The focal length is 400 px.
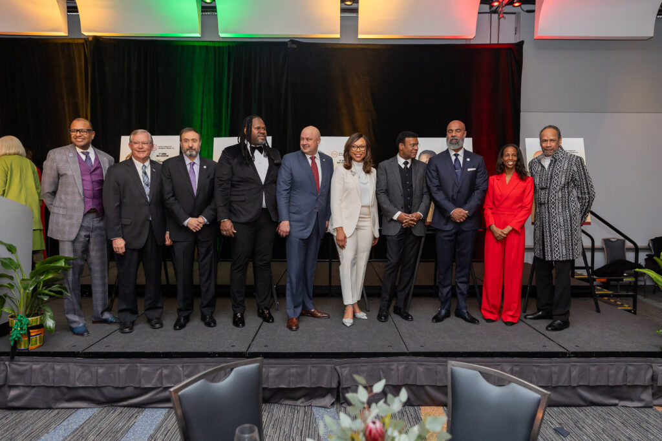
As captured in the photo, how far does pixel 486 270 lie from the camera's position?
138 inches

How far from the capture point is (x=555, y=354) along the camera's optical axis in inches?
111

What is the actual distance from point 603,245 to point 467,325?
396 cm

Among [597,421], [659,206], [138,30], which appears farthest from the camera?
[659,206]

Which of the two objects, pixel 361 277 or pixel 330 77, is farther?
pixel 330 77

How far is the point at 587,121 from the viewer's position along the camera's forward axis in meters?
5.91

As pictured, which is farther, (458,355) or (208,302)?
(208,302)

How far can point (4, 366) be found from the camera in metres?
2.69

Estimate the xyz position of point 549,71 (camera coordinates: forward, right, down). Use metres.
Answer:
(5.88, 3.22, -2.18)

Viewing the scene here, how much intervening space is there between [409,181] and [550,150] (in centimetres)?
120

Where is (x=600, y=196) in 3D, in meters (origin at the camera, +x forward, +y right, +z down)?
(5.99, 4.04, -0.36)

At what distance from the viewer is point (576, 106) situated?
5.90 meters

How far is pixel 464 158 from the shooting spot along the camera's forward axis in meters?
3.47

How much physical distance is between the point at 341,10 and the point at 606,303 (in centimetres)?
507

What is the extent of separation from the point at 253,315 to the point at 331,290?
3.45 feet

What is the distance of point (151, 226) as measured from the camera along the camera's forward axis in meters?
3.19

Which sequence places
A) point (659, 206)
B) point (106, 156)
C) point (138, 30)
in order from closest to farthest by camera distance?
point (106, 156), point (138, 30), point (659, 206)

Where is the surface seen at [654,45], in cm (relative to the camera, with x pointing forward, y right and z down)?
(589, 476, -258)

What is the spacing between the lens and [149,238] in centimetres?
320

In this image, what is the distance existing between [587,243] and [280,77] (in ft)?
17.1

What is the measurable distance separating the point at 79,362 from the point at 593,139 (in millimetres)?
6825

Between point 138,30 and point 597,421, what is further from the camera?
point 138,30

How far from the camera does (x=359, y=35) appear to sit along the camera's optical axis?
496 cm
